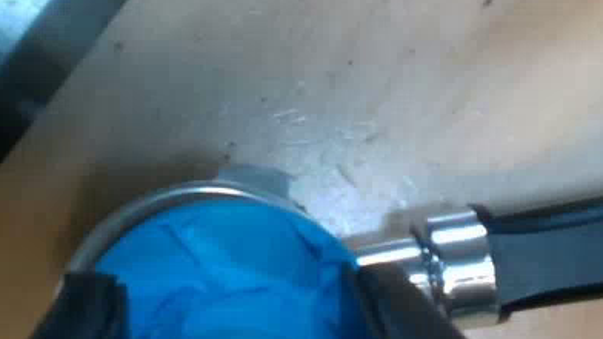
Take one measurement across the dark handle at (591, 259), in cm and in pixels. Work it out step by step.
Physical span ≈ 1.9 cm
Edges: (583, 202), (596, 295)
Span in pixels = sqrt((596 - 583)^2 + (295 - 202)^2) = 94 px
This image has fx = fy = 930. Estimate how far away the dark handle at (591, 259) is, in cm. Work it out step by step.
Depth = focal length * physical span / span in pixels = 930 * 1.9 / 94 = 18.8 cm
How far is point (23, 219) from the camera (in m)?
0.212
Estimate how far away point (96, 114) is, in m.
0.216
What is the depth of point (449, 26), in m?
0.223
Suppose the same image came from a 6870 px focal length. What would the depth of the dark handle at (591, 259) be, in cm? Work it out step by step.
Depth = focal length * physical span / span in pixels = 6870 * 1.9 / 94 = 138.9 cm
